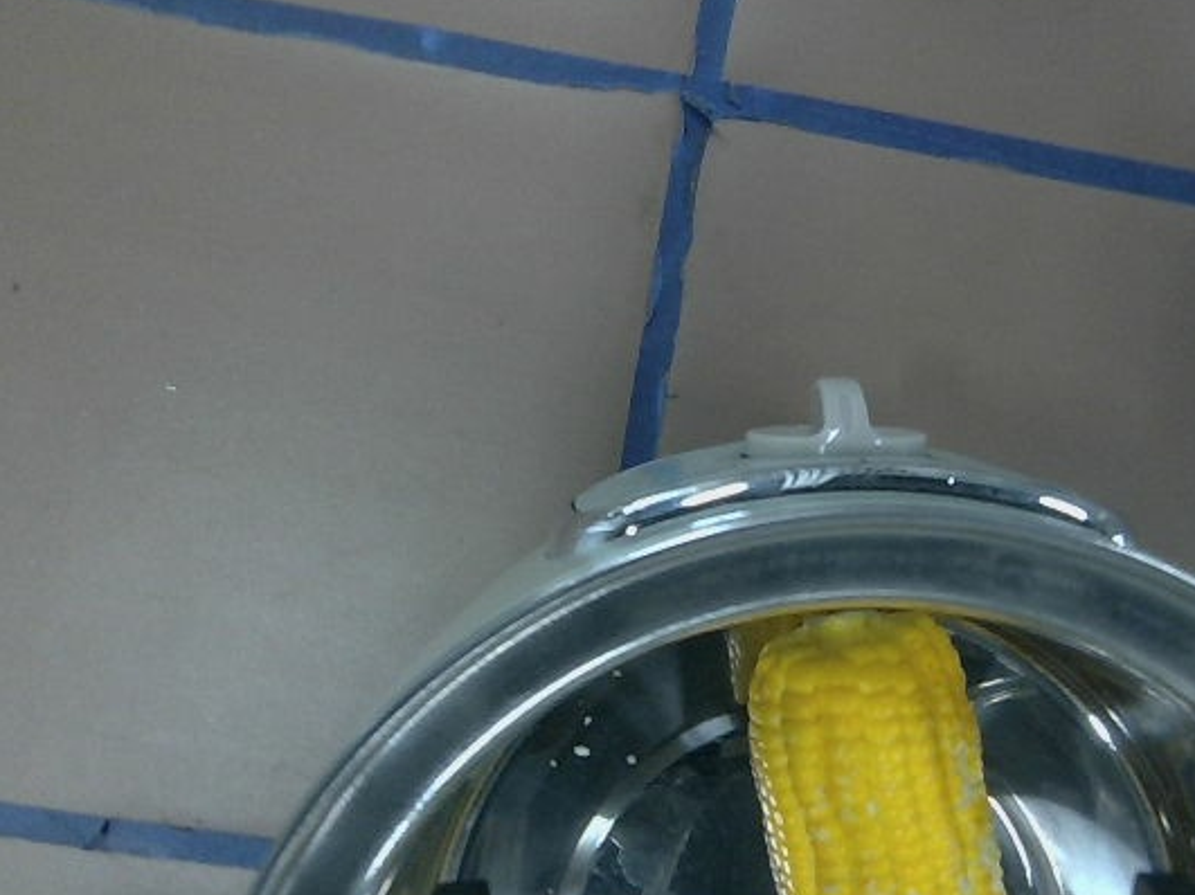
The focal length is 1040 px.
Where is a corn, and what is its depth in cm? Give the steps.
Location: (863, 720)
Endpoints: (773, 864), (990, 826)
Size in the image = sqrt((990 - 773)^2 + (864 - 826)^2) = 220 px
Physical size: about 4.8 cm
Distance from the camera = focal length * physical size / size in the image = 1040 * 4.8 / 220 = 22.7 cm
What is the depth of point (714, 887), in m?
0.272
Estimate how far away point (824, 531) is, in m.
0.177
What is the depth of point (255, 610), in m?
0.300
